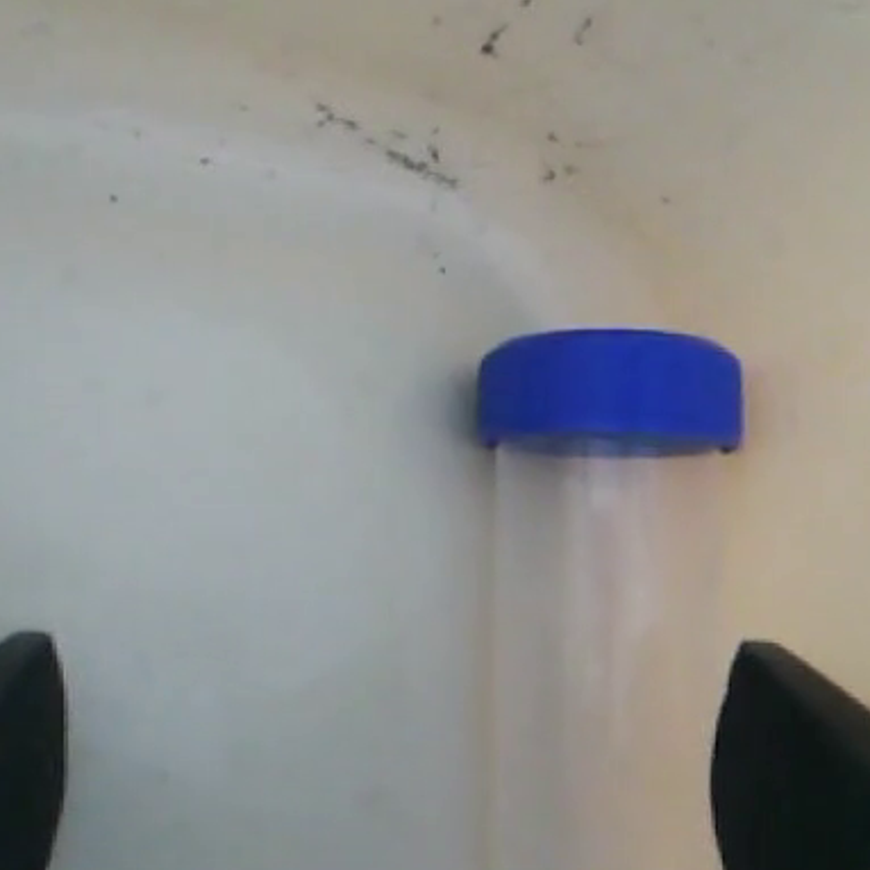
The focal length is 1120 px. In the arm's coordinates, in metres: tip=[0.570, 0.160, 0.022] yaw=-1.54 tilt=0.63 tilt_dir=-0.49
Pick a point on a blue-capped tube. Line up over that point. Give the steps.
Blue-capped tube: at (603, 607)
Spot straight below the gripper: (350, 703)
Error right in the image ~ 0.034 m
Error up in the image ~ 0.012 m
Image right, in the arm's axes = (cos(yaw), sin(yaw)) = (cos(-1.54), sin(-1.54)) = (0.031, -1.000)
Image up, in the arm's axes = (-sin(yaw), cos(yaw)) = (1.000, 0.031)
Move = error right * image right + error up * image up = 0.034 * (0.031, -1.000) + 0.012 * (1.000, 0.031) = (0.013, -0.034) m
Target = tip + move = (0.570, 0.160) + (0.013, -0.034) = (0.583, 0.126) m
Distance to move = sqrt(0.013**2 + (-0.034)**2) = 0.036 m
Lined up to begin with (within 0.02 m)? 0.036 >= 0.02, so no
